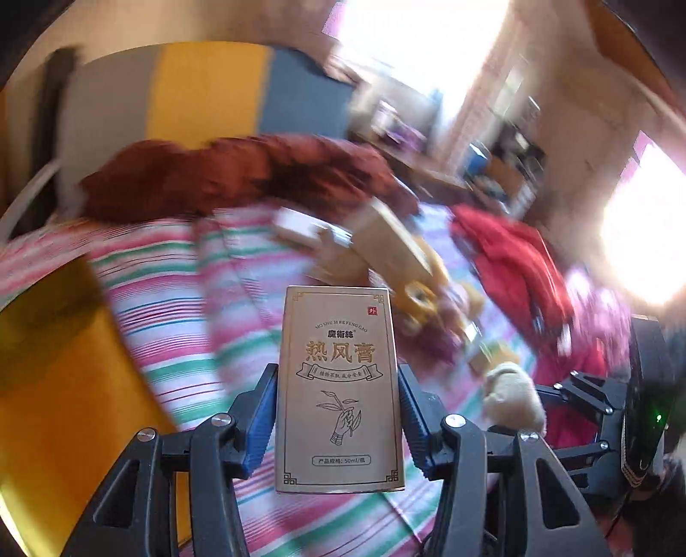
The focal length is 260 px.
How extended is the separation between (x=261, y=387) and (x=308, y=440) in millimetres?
28

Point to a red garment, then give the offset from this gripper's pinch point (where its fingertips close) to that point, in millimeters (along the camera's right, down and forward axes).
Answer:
(515, 262), offset (372, -114, 327)

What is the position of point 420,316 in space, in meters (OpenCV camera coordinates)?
(0.091, 0.018, 0.277)

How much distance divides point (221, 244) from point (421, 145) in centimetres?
141.3

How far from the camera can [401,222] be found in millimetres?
552

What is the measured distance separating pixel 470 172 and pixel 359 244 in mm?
1837

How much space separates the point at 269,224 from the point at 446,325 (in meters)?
0.291

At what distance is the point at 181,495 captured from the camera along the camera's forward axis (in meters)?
0.131

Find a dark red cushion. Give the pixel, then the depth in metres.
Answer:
[240, 172], 0.337 metres

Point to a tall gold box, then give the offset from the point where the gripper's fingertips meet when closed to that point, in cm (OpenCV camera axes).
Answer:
[340, 390], offset (0.2, 0.3, -2.6)

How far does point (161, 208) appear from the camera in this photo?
11.32 inches

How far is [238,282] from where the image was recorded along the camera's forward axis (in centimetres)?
28.7

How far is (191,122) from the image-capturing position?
60.7cm

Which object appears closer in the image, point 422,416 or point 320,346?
point 422,416

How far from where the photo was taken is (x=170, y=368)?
19.7 cm

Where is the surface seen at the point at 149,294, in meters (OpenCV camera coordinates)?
(-0.203, -0.005, 0.234)

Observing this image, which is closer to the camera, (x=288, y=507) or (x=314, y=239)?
(x=288, y=507)

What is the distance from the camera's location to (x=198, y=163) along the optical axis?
276 mm

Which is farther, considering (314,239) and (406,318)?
(314,239)

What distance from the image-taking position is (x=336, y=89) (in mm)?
773
